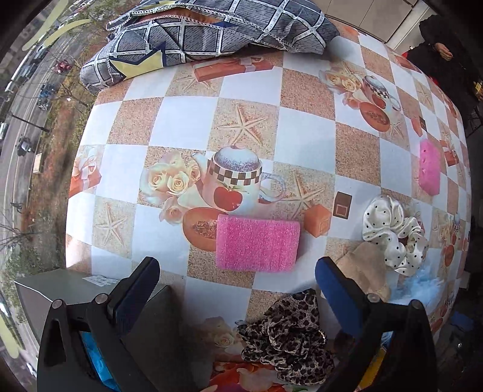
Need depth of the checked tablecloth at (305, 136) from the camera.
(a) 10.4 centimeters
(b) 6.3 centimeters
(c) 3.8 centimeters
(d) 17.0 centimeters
d
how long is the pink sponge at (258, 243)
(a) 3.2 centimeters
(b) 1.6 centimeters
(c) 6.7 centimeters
c
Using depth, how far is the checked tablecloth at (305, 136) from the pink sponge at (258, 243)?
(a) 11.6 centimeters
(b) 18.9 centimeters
a
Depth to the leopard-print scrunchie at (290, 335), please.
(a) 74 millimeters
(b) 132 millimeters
b
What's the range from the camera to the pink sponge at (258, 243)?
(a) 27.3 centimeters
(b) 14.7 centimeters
b
